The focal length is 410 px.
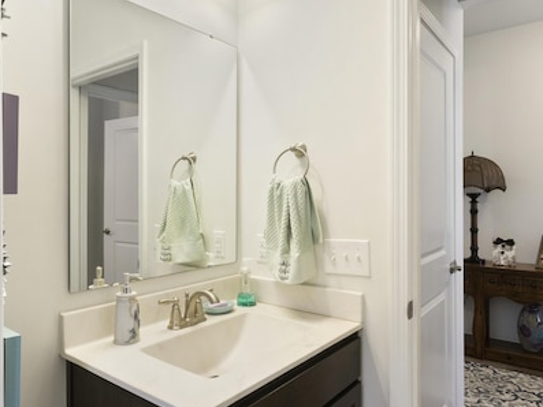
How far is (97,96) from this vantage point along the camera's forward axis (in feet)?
4.09

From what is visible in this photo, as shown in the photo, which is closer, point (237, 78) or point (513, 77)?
point (237, 78)

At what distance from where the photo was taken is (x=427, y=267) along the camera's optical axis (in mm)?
1789

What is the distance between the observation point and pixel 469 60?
367 centimetres

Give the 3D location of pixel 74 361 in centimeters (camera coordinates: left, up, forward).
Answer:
(54, -43, 110)

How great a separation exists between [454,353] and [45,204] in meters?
2.12

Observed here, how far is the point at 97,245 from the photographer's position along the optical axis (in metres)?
1.25

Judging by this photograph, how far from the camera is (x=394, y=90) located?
54.9 inches

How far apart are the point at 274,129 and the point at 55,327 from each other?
41.7 inches

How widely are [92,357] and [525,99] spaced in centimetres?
365

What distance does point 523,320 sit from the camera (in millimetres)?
3234

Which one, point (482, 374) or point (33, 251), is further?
point (482, 374)

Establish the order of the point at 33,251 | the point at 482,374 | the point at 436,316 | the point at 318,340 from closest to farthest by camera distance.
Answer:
the point at 33,251
the point at 318,340
the point at 436,316
the point at 482,374

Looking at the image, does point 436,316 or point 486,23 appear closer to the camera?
point 436,316

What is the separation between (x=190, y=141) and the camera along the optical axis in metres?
1.60

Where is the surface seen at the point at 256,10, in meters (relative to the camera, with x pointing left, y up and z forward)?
(0.07, 0.82, 1.74)

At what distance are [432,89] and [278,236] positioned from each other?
1.02 metres

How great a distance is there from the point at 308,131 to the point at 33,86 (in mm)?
939

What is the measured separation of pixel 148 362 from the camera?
1076mm

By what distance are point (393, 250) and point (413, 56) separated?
0.66 metres

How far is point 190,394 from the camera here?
35.7 inches

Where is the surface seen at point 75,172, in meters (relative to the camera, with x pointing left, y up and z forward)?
(0.57, 0.09, 1.18)

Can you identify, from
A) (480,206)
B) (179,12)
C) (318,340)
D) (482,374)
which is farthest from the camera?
(480,206)
